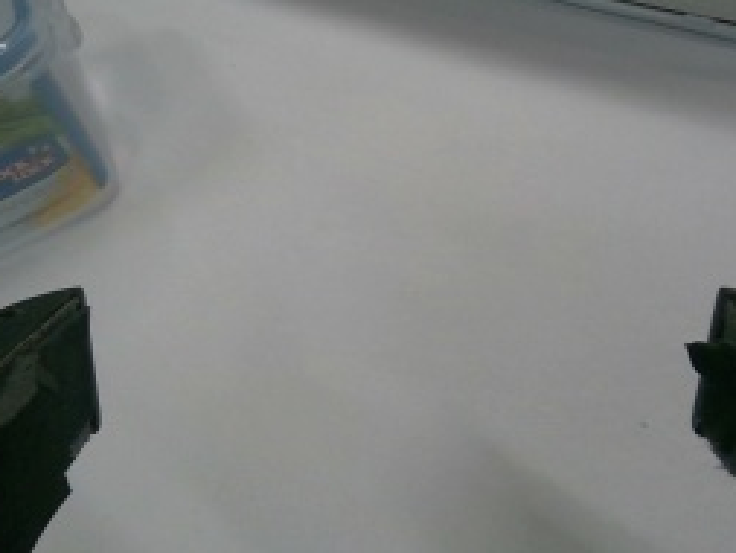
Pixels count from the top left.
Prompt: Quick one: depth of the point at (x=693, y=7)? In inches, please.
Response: 8.7 inches.

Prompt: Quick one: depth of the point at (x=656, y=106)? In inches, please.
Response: 8.2 inches.

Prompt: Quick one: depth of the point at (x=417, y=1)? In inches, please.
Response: 10.8 inches.

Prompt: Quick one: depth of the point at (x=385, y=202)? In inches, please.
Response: 8.0 inches.

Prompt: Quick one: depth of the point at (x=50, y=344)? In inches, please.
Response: 3.0 inches.

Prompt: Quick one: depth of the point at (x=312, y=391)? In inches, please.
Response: 6.5 inches.

